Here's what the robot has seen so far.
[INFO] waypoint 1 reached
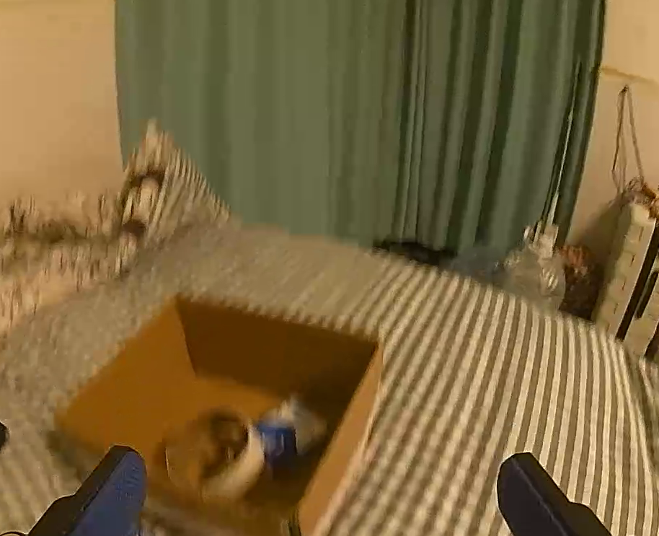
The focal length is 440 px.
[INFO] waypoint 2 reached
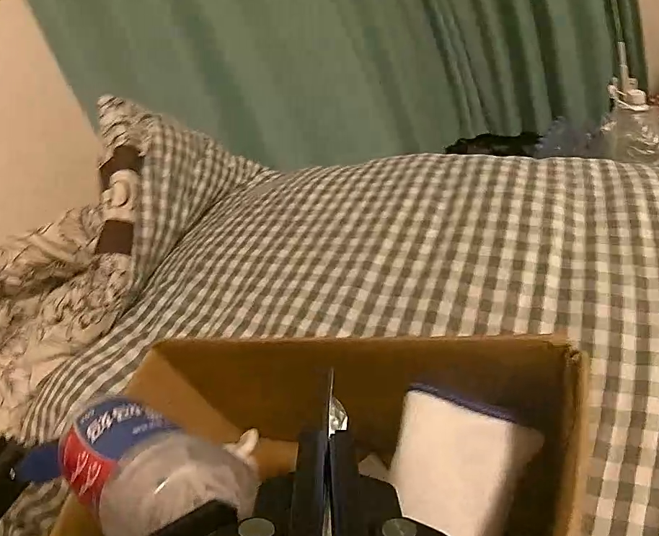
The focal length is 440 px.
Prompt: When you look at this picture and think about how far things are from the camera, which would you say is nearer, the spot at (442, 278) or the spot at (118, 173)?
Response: The spot at (442, 278)

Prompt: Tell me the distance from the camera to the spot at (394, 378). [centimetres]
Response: ~18.0 centimeters

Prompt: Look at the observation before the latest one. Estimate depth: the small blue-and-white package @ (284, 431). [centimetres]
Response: ~38.4 centimeters

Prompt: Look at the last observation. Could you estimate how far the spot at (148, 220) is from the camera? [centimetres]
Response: ~47.6 centimeters

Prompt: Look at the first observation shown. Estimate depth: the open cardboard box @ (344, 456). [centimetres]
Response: ~30.0 centimeters

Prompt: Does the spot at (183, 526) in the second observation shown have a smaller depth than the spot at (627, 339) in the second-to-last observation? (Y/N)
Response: Y

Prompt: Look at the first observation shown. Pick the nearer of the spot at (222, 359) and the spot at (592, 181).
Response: The spot at (222, 359)

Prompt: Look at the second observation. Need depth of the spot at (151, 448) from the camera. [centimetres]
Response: ~14.1 centimeters

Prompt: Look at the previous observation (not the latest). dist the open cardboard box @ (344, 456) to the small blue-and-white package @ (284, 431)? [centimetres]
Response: ~10.0 centimeters

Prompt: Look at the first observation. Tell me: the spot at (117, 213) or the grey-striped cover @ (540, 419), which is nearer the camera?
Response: The grey-striped cover @ (540, 419)

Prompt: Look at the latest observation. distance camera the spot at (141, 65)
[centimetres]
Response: ~76.3 centimeters

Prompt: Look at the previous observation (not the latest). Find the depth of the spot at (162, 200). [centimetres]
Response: ~67.6 centimeters

